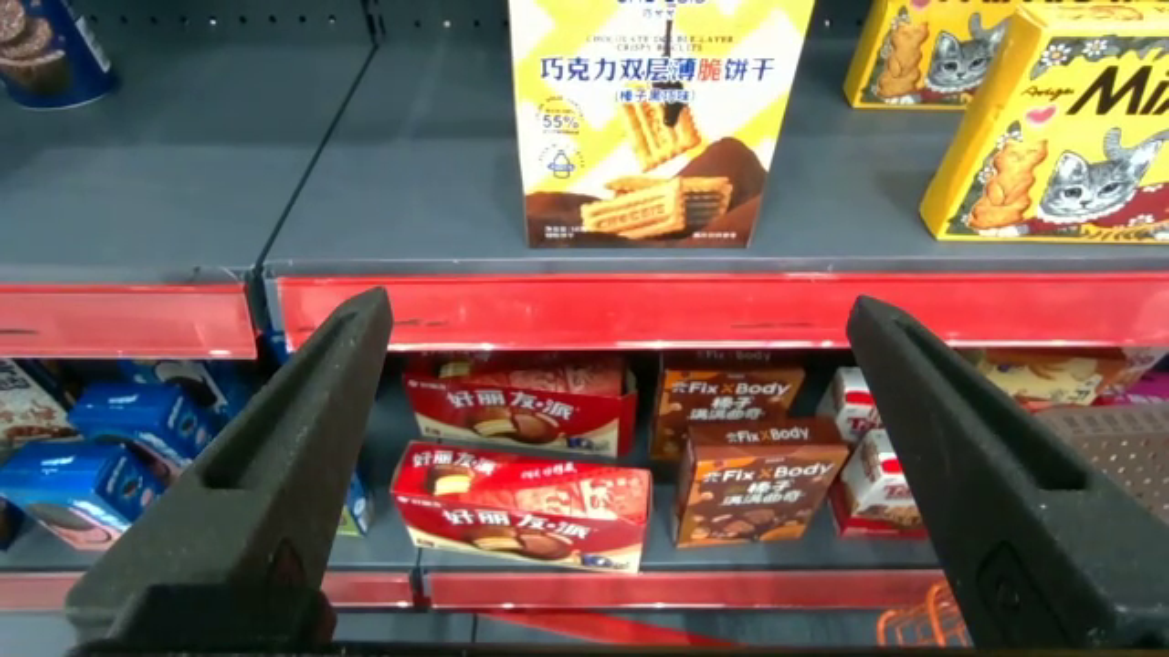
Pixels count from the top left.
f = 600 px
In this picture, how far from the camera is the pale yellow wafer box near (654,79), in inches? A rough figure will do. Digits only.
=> 9
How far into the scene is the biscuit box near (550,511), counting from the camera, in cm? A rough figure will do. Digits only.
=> 51
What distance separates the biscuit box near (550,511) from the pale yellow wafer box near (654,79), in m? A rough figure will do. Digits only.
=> 0.38
